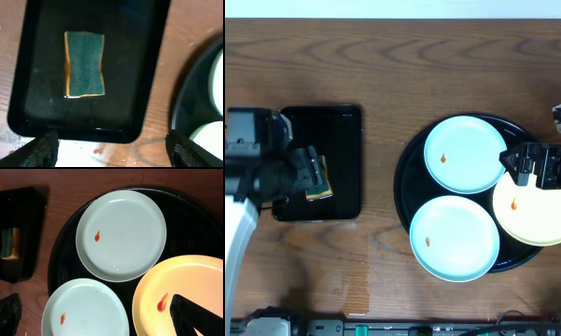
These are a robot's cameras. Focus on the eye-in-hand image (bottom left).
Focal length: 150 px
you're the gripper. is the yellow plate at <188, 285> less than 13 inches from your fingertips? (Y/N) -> Y
